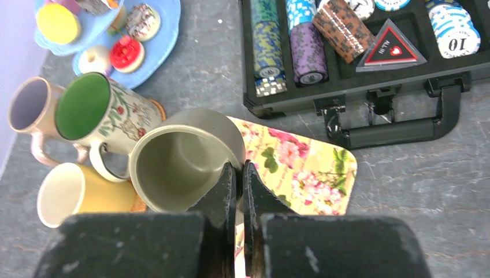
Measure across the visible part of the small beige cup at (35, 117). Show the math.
True size ~ 12.6 cm
Edge pixels: (34, 77), (38, 160)
Size in the image = sqrt((38 - 34)**2 + (160 - 77)**2) = 83 px
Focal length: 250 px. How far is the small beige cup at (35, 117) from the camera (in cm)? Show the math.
Depth = focal length * true size / size in the image = 250 * 12.6 / 83 = 38.0 cm
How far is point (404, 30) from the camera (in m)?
0.288
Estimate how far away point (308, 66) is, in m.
0.293
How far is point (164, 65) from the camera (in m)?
0.462
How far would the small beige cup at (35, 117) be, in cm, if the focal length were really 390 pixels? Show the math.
Depth = focal length * true size / size in the image = 390 * 12.6 / 83 = 59.2 cm
